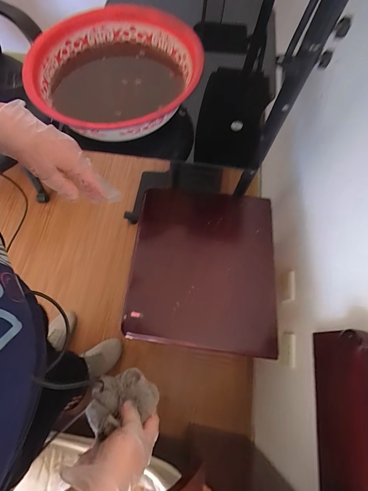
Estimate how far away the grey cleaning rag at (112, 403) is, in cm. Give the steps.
Endpoints: (85, 416), (156, 387)
Actual size ≈ 11.1 cm
Size in pixels = sqrt((156 - 85)^2 + (416 - 387)^2) = 77 px
Focal length ≈ 280 px
Depth = focal length * actual size / size in pixels = 280 * 11.1 / 77 = 40.4 cm
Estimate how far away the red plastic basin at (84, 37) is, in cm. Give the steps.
Endpoints: (21, 73), (202, 73)
Actual size ≈ 41.7 cm
Size in pixels = 202 - 21 = 181 px
Depth = focal length * actual size / size in pixels = 280 * 41.7 / 181 = 64.5 cm
